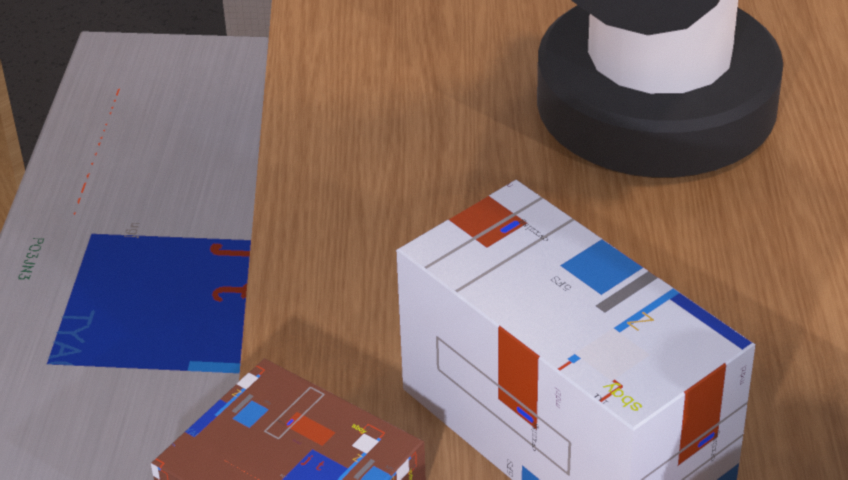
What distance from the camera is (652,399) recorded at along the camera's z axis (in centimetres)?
65.3

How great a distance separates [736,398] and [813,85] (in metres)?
0.29

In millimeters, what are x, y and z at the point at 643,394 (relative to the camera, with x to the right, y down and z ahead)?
(80, 56, 655)

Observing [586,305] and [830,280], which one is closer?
[586,305]

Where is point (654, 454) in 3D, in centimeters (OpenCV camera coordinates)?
(8.5, 7.9, 66.3)

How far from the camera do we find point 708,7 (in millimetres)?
801

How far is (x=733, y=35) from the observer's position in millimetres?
878

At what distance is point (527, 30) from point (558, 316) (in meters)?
0.32

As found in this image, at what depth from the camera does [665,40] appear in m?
0.85

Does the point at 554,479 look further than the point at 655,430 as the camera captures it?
Yes

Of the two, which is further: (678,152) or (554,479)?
(678,152)

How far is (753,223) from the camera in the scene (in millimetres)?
847

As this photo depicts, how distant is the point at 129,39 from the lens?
0.97m

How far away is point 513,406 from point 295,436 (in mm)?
88

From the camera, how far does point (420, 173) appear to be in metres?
0.88

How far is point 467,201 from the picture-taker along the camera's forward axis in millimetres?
864

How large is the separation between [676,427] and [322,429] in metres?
0.14
